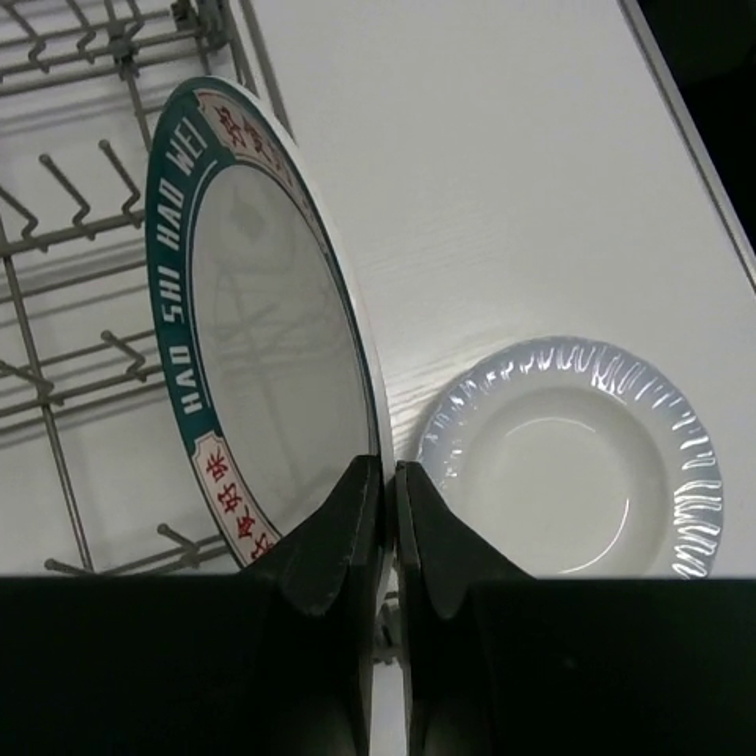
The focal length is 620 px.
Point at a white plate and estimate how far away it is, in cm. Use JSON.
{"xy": [567, 452], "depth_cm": 37.9}
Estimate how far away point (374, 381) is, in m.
0.138
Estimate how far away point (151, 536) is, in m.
0.342
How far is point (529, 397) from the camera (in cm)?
37.0
